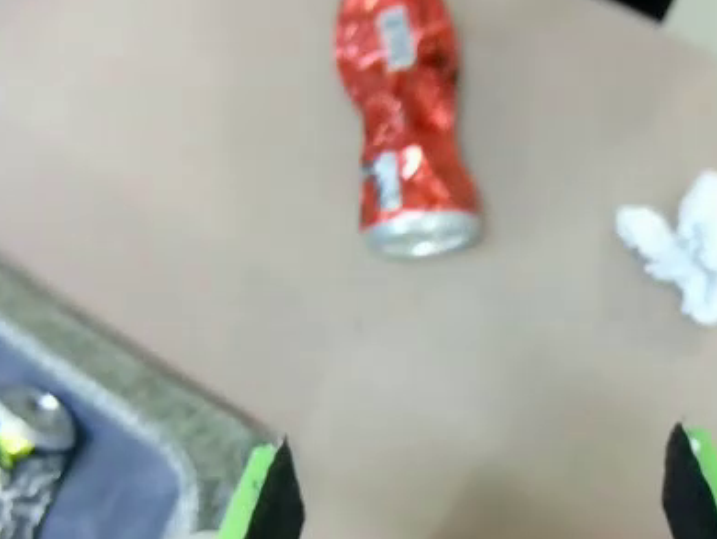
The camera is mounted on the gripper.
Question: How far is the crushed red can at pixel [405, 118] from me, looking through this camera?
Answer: It's about 27.3 cm away.

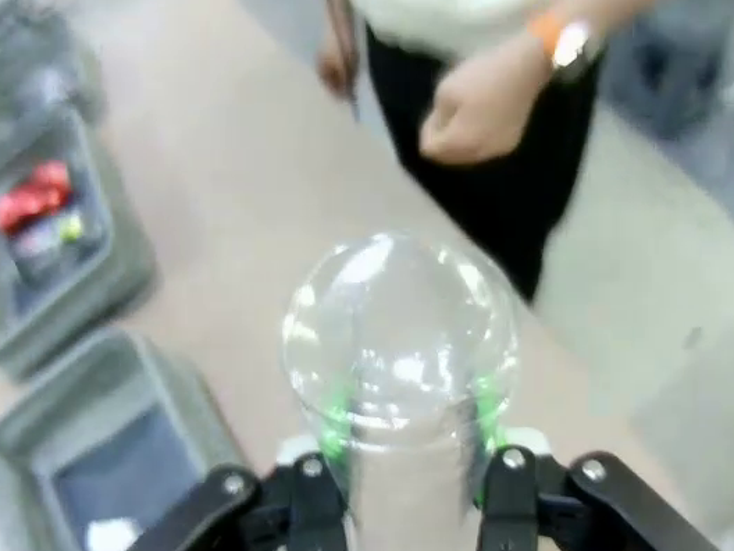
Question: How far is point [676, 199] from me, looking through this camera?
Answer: It's about 143.8 cm away.

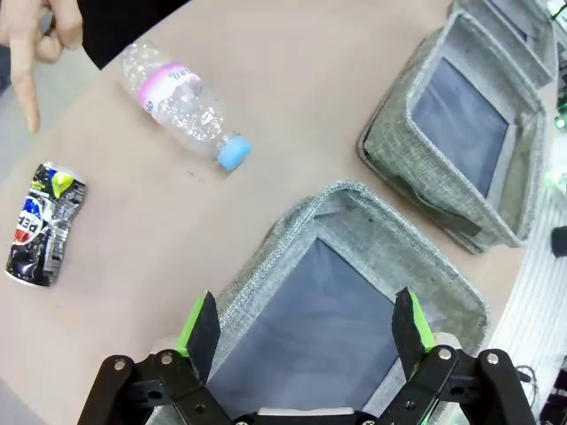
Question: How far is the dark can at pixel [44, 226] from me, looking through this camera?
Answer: It's about 22.7 cm away.

